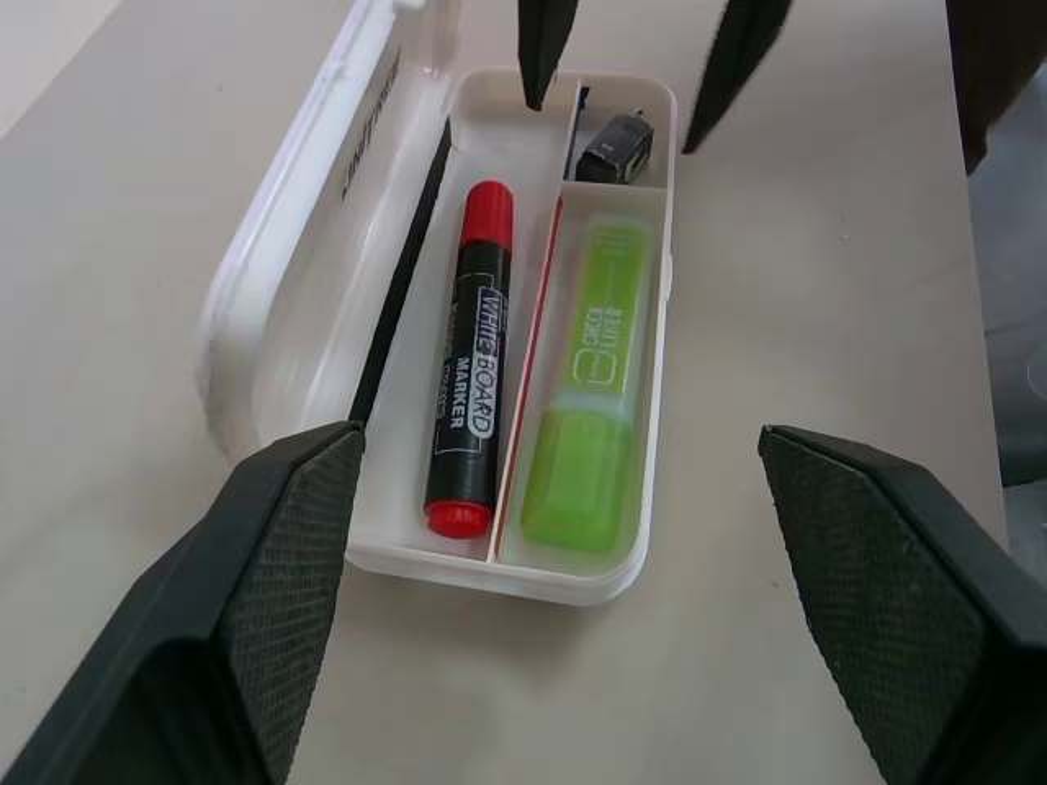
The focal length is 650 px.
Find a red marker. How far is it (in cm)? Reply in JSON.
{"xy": [465, 358], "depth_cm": 17.9}
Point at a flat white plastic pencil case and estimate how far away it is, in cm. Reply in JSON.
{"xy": [393, 228], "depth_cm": 22.2}
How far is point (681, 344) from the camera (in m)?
0.198
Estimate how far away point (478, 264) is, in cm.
19.6
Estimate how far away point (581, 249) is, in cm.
21.0
